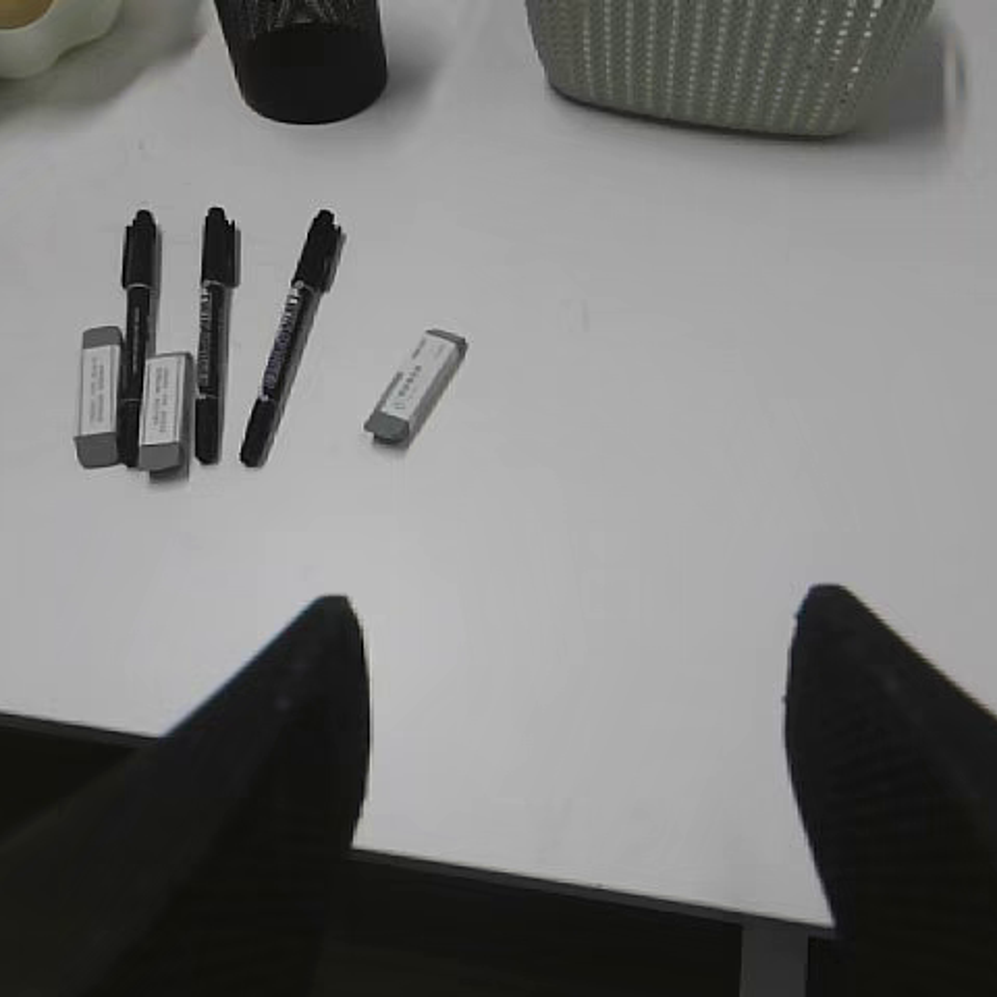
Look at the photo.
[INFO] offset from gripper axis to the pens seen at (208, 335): Left by 6 inches, down by 2 inches
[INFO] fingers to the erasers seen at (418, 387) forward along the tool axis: 11 inches
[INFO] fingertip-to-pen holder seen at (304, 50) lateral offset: Left by 5 inches
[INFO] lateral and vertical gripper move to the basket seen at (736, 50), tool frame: Right by 3 inches, up by 2 inches
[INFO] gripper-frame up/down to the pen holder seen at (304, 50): Up by 2 inches
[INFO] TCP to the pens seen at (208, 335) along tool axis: 12 inches
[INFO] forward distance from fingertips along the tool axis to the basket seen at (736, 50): 16 inches
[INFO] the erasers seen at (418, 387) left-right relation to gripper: Left
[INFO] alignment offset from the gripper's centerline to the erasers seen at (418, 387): Left by 2 inches, down by 3 inches
